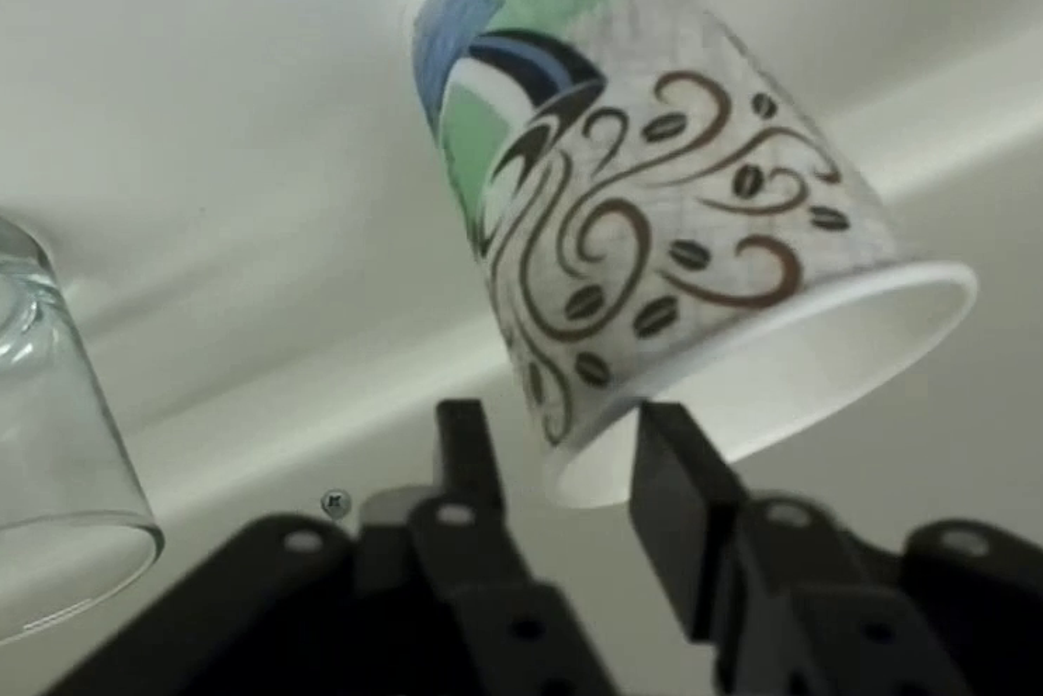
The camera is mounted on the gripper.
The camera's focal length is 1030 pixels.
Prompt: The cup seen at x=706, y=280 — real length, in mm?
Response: approximately 125 millimetres

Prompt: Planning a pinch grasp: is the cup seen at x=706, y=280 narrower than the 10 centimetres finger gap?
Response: yes

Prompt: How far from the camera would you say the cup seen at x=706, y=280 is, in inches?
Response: approximately 6.7 inches

